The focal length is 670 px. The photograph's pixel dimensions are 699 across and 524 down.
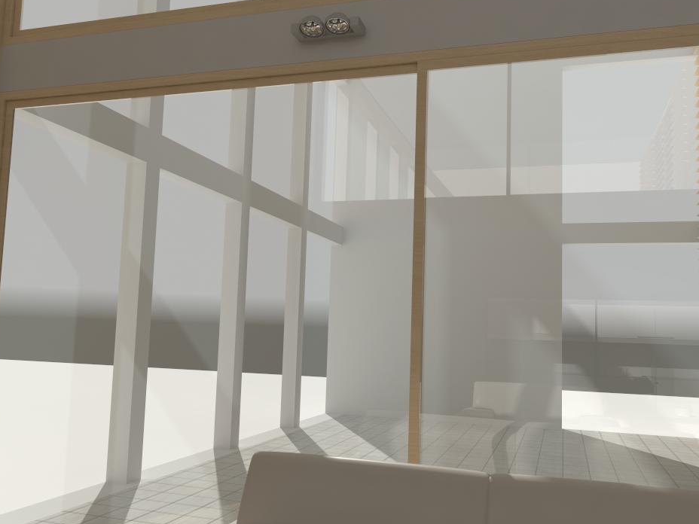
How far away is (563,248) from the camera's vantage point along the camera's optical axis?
3.01m

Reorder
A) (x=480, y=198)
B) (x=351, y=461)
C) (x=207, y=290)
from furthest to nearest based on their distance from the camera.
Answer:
(x=207, y=290) > (x=480, y=198) > (x=351, y=461)

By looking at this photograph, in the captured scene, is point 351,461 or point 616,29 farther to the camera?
point 616,29

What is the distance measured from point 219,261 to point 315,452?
1.11 meters

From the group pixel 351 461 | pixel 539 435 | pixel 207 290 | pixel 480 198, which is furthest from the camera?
pixel 207 290

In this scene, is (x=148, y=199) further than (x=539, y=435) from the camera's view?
Yes

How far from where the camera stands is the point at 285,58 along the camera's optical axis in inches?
139

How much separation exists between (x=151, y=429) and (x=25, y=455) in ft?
2.78

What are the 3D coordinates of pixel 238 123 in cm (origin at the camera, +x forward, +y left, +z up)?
(361, 60, 75)

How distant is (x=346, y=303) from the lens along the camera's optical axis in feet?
10.9

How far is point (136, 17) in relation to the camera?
12.8 ft

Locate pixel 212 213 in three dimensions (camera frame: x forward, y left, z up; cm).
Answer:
(360, 74, 26)

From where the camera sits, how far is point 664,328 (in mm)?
2846

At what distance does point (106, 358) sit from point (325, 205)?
4.94 feet

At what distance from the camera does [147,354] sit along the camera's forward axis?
3.63m

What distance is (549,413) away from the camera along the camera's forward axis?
9.67 ft

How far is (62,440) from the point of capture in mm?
3735

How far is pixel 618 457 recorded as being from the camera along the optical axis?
2.85 m

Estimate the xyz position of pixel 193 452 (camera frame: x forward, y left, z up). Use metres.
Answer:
(3.48, 0.81, -1.00)

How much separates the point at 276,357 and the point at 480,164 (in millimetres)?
1396

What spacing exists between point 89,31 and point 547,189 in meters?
2.79

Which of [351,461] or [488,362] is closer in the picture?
[351,461]

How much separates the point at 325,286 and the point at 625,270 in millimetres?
1399
